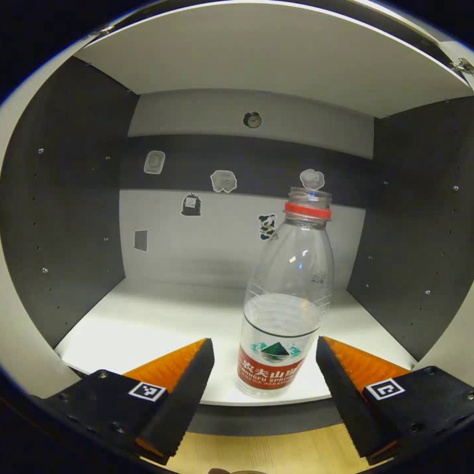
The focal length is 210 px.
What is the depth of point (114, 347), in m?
0.188
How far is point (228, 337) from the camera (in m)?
0.265
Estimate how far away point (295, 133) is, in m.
0.338
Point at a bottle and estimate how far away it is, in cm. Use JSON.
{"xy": [286, 297], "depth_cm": 12.4}
